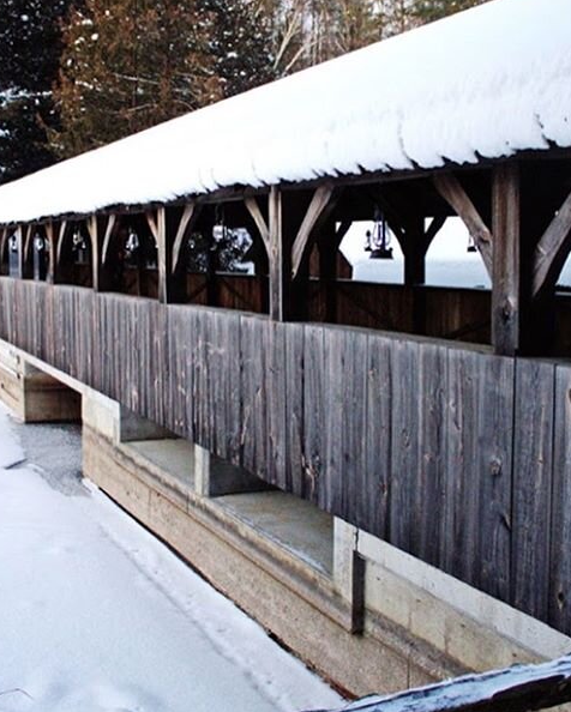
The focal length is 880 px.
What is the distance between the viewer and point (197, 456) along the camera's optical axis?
23.2ft

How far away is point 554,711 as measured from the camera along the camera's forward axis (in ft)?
12.1

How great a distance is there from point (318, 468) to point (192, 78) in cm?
1832

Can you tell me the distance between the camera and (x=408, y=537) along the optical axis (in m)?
4.36

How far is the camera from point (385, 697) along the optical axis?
2094 millimetres

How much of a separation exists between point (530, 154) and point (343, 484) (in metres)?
2.30

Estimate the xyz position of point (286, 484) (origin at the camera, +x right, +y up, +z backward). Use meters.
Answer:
(0.00, -0.80, -5.52)

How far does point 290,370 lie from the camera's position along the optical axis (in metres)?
5.33

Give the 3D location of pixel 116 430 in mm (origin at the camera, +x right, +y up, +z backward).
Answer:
(-1697, -753, -8877)

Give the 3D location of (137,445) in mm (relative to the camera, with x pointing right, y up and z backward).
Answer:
(-1478, -890, -8809)

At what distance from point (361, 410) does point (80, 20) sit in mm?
21737

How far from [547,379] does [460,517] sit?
34.0 inches

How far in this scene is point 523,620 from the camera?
387cm

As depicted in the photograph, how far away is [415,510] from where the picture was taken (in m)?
4.27

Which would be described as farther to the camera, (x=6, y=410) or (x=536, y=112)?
(x=6, y=410)

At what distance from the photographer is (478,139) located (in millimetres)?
3170

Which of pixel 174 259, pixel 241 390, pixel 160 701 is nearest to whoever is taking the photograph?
pixel 160 701

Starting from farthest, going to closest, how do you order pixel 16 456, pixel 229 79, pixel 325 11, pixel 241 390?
1. pixel 325 11
2. pixel 229 79
3. pixel 16 456
4. pixel 241 390

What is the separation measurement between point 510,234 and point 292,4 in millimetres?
30318

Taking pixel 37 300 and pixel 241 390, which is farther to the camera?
pixel 37 300

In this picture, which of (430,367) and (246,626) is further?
(246,626)

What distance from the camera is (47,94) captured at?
28036mm

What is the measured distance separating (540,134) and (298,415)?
8.90 ft
